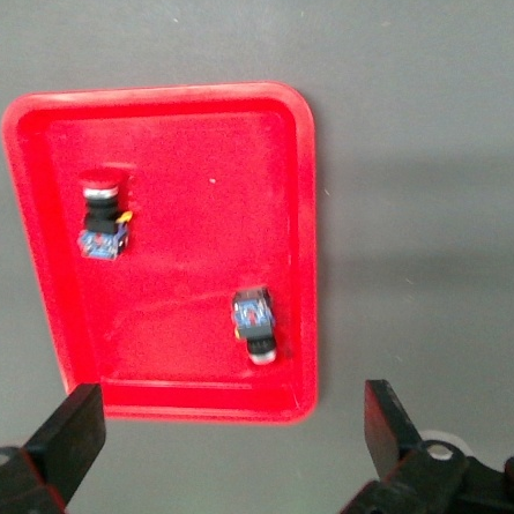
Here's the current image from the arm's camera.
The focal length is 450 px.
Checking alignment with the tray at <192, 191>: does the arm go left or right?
Should be left.
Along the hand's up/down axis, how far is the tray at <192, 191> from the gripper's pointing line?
Looks like 86 mm up.
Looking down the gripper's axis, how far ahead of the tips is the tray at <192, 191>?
250 mm in the pointing direction.
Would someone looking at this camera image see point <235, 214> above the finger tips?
Yes.
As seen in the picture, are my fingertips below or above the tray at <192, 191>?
In the picture, the fingertips are below the tray at <192, 191>.
